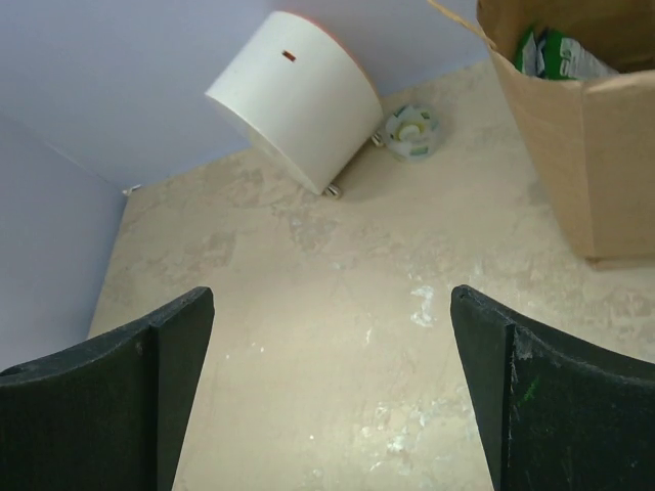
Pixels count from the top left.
**Question:** Depth-wise, which is further back, the surface at x=134, y=409 or the surface at x=593, y=382?
**Answer:** the surface at x=134, y=409

**Question:** the surface at x=348, y=247 or the surface at x=301, y=453 nearer to camera
**Answer:** the surface at x=301, y=453

**Question:** Tell me how far into the scene the surface at x=57, y=239 sits, measured from the camera. [cm]
**Answer:** 90.2 cm

**Question:** What is the distance between the camera and the surface at x=411, y=76 in cm?
**Answer:** 75.6 cm

**Question:** What's the range from the camera to the surface at x=383, y=418 in cm?
**Answer:** 52.9 cm

**Question:** Work out how far the surface at x=383, y=418 is from the surface at x=411, y=76. [cm]
**Answer:** 60.3 cm

